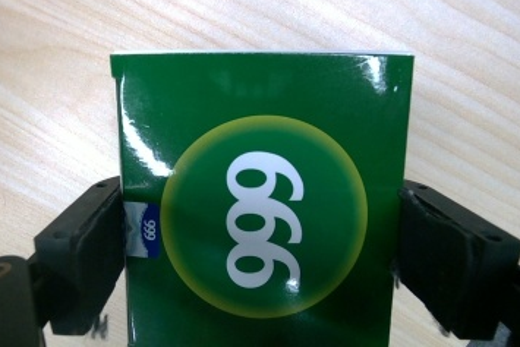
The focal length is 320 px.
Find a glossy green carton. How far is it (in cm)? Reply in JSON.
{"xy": [264, 132], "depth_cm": 7.4}
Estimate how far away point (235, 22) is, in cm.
14.8
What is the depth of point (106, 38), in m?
0.149
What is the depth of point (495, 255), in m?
0.059
